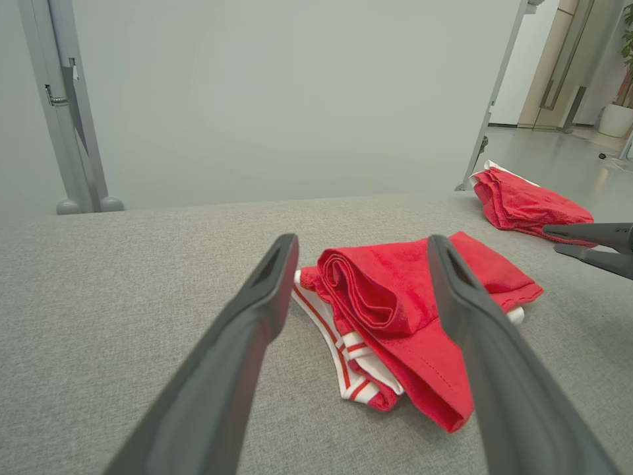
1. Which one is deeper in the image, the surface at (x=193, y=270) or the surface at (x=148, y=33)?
The surface at (x=148, y=33).
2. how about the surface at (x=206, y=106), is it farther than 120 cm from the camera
Nope.
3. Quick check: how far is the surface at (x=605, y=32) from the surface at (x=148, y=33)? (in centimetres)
~449.1 cm.
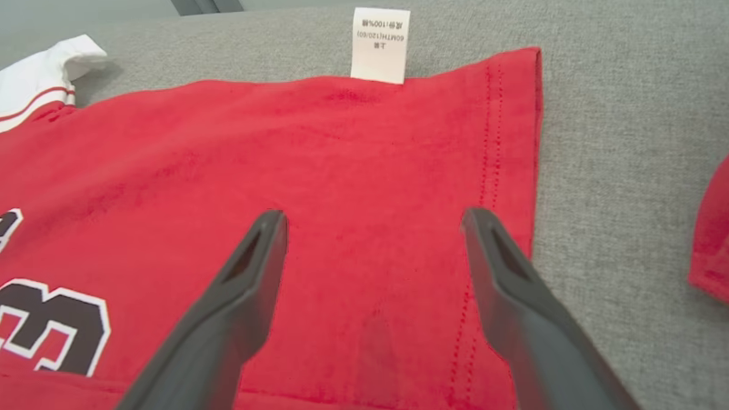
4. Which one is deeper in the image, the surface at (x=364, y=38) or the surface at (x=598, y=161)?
The surface at (x=364, y=38).
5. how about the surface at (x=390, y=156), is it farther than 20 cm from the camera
Nope.
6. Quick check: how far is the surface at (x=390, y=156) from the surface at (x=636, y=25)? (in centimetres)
~12.3 cm.
